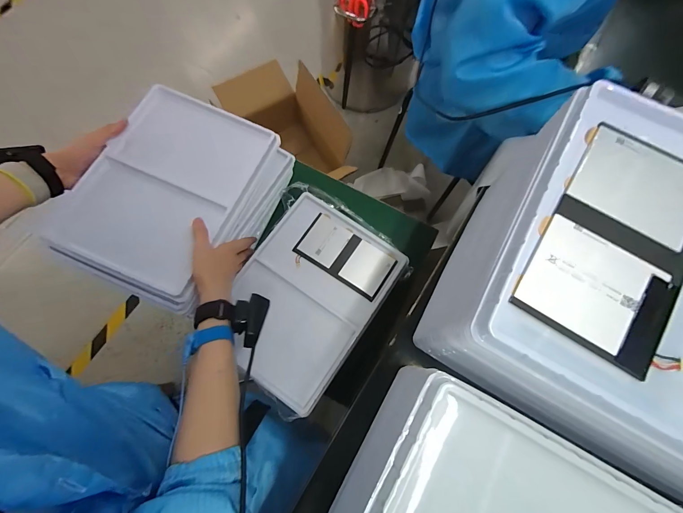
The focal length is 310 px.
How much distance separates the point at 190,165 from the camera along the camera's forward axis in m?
0.52

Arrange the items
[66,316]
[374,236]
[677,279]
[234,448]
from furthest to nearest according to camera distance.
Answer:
1. [66,316]
2. [374,236]
3. [234,448]
4. [677,279]

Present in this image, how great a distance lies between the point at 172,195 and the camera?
50.6 centimetres

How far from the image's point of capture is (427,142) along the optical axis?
2.350 feet

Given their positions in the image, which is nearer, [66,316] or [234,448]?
[234,448]

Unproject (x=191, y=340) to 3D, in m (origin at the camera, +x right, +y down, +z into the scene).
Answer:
(-0.184, 0.103, 0.382)

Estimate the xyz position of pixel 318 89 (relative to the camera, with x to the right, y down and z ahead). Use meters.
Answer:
(-0.074, -0.537, 1.002)

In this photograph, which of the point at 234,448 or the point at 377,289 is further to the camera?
the point at 377,289

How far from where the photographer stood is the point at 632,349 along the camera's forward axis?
0.665ft

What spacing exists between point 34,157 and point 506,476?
2.866 ft

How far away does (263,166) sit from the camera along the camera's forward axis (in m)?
0.53

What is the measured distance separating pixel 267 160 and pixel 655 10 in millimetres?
779

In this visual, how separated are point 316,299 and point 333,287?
3.6 cm

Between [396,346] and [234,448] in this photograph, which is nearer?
[234,448]

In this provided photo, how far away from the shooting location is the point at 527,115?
411 mm

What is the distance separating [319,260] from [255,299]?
16.1 cm

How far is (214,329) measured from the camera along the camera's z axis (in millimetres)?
392

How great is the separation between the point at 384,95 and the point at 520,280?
1313 mm

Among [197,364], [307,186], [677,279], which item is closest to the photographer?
[677,279]

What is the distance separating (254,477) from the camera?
439 mm

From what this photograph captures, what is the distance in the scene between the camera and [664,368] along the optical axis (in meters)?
0.20

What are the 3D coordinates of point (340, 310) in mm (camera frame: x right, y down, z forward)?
(-1, 94, 547)

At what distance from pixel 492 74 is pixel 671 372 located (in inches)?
13.87
